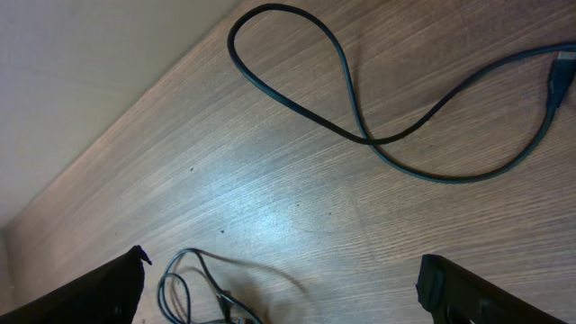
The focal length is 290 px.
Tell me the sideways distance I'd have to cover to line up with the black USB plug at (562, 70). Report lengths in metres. 0.229 m right
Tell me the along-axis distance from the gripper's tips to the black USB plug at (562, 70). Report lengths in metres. 0.179 m
